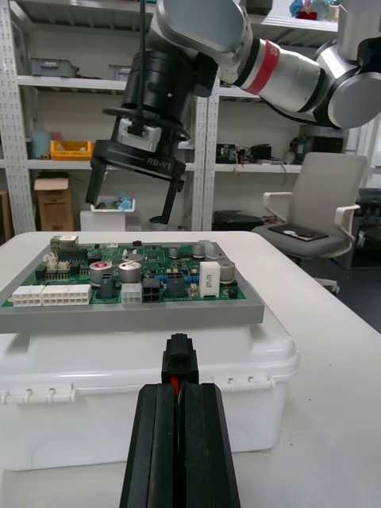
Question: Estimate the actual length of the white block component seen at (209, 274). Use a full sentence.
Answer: End to end, the white block component seen at (209, 274) spans about 2.5 cm.

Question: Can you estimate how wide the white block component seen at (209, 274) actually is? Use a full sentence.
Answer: The real width of the white block component seen at (209, 274) is roughly 1.5 cm.

